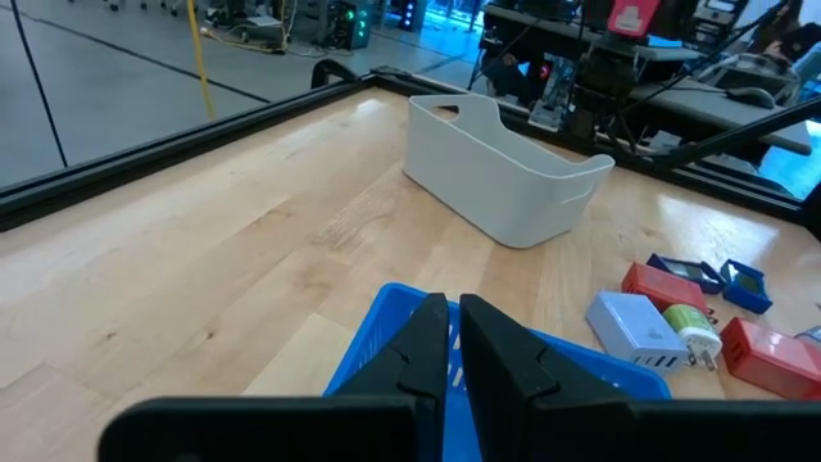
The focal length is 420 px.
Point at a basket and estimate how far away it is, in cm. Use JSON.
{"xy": [520, 191], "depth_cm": 37.0}
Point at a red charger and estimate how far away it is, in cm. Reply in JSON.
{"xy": [774, 361], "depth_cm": 30.3}
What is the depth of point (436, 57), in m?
4.979
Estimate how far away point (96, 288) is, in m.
0.260
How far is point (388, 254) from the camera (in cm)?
35.4
